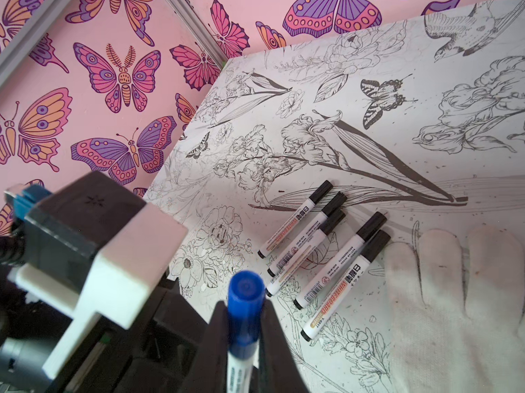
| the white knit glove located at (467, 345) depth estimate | 7.2 in |
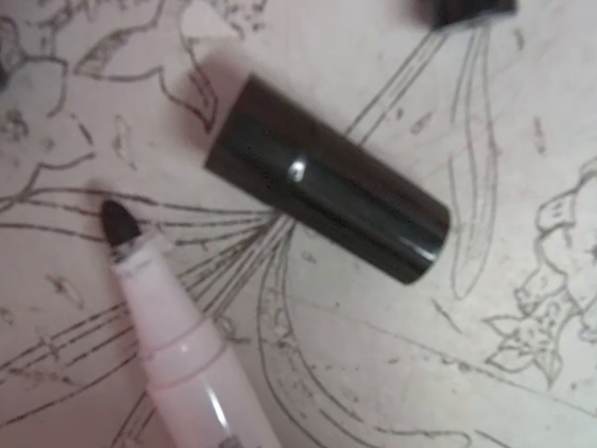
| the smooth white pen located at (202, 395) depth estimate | 3.0 in |
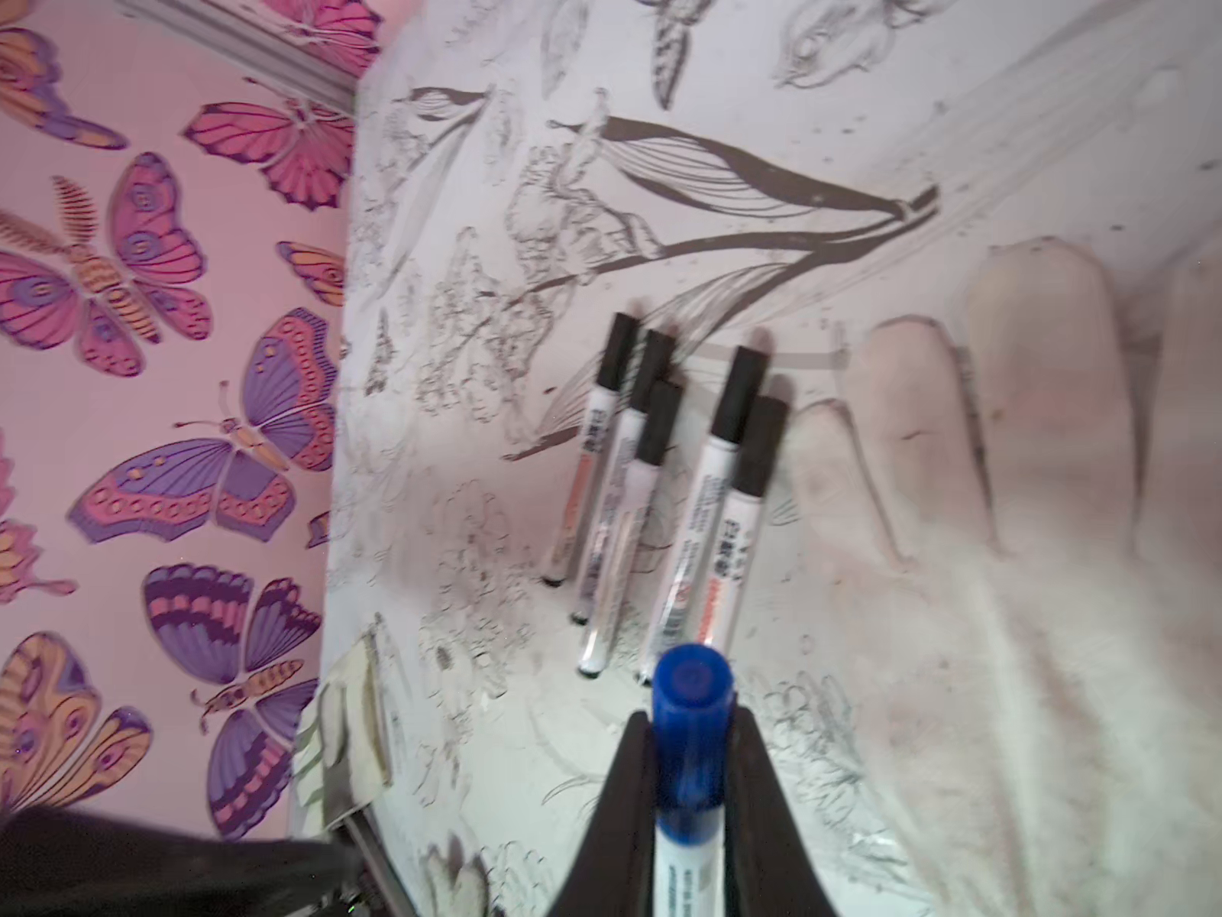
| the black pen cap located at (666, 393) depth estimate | 8.7 in |
